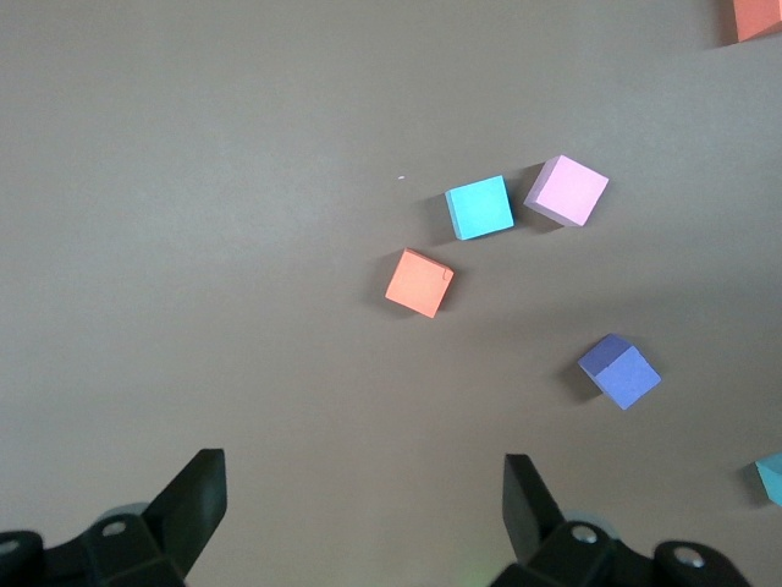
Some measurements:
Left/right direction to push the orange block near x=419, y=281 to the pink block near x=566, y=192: right.
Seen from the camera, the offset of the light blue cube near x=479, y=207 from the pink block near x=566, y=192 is 3.8 inches to the left, 0.6 inches down and 0.3 inches forward.
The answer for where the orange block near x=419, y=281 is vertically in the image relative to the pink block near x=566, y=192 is down.
